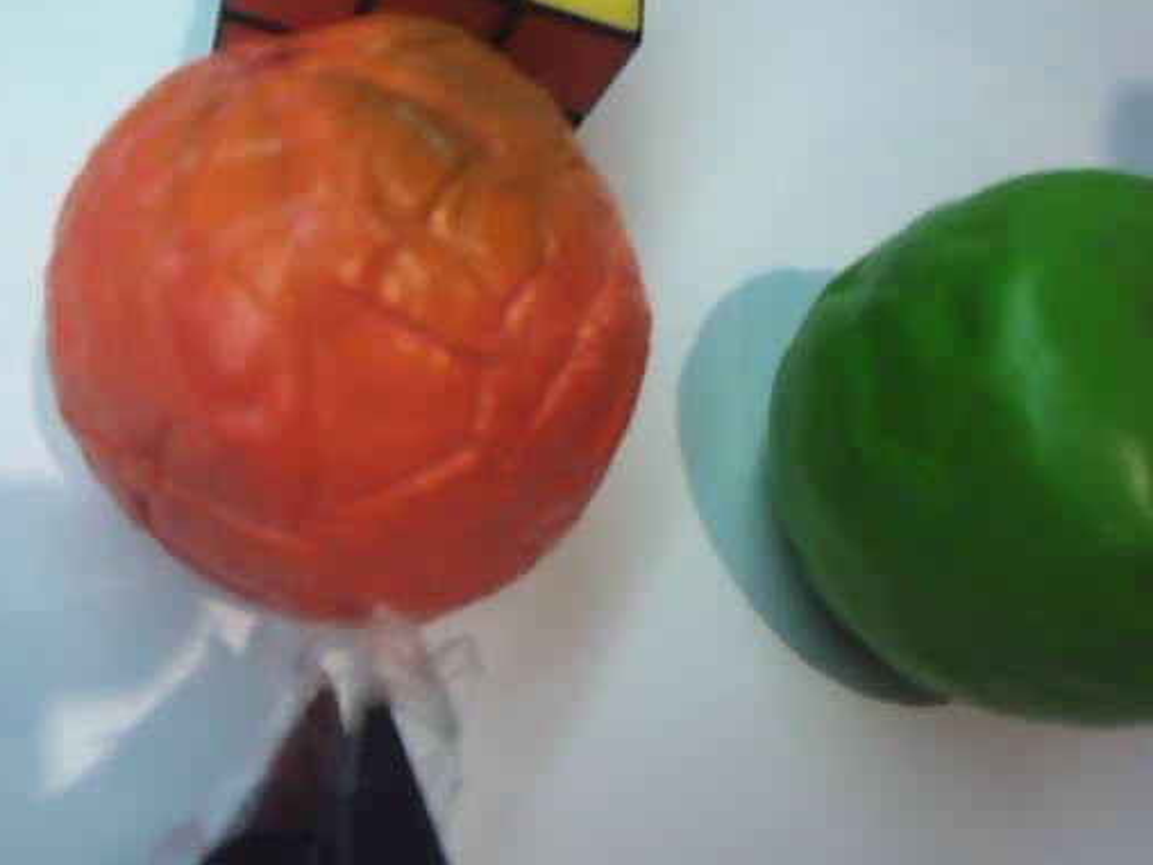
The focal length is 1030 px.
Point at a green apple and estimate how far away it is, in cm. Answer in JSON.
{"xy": [983, 443], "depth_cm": 13.1}
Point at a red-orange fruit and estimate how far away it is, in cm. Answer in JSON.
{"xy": [348, 323], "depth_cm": 9.8}
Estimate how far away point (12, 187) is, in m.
0.17
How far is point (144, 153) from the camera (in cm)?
10.9
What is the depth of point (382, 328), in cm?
9.8
